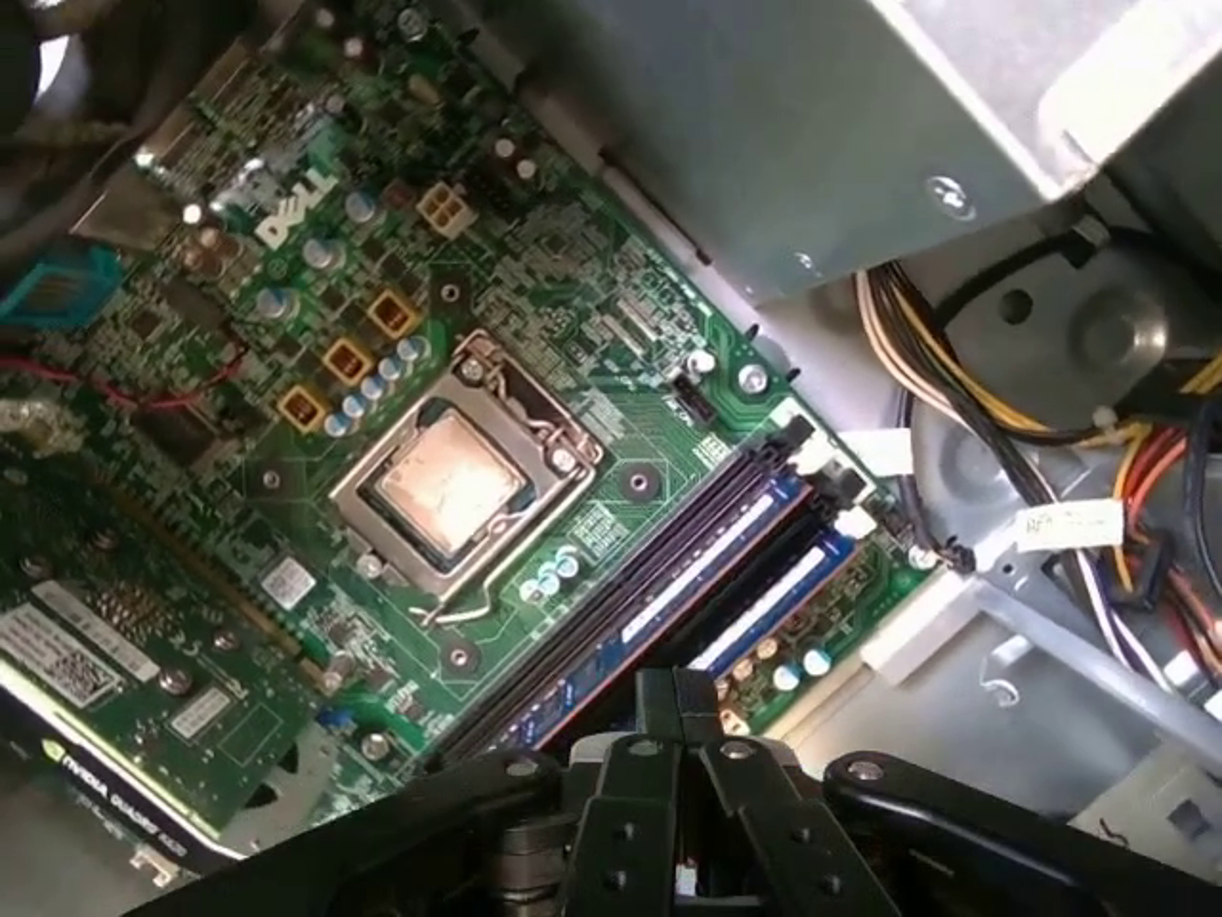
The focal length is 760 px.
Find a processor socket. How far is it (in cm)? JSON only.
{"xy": [485, 459], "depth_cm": 21.1}
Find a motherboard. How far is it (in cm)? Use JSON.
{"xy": [413, 440], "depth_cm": 21.1}
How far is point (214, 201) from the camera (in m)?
0.206
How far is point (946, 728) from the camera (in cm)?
24.6
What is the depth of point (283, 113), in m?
0.203
